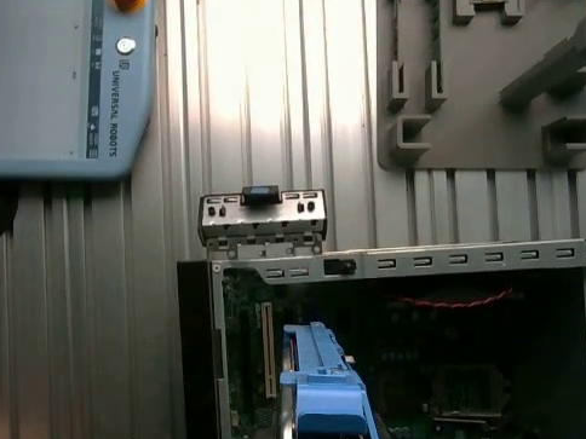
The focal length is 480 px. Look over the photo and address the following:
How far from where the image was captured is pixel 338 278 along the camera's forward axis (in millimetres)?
293

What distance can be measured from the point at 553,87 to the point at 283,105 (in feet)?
0.853

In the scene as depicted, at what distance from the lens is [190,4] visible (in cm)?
48.6

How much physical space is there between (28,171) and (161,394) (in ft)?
0.803

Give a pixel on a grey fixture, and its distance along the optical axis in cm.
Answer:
(484,58), 47.7 cm

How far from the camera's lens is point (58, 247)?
0.462 meters

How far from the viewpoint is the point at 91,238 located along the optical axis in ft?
1.522

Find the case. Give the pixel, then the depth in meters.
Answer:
[437, 260], 0.294 meters

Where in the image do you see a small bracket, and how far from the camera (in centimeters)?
(262, 218), 33.5 centimeters

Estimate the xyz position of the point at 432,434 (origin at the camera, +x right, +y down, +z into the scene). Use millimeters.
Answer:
(129, 199, 434)

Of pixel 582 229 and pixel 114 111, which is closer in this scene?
pixel 114 111

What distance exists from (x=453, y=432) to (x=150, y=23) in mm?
472

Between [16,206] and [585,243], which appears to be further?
[16,206]

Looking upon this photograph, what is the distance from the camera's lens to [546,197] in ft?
1.548

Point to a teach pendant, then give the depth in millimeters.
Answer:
(26, 58), 449 millimeters

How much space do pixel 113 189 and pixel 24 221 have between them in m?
0.094

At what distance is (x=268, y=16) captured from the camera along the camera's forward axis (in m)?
0.486

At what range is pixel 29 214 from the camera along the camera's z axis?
0.465 meters

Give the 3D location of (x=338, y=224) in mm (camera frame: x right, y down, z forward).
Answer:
(44, 5, 467)

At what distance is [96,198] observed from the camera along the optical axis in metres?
0.466

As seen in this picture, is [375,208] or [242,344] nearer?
[242,344]
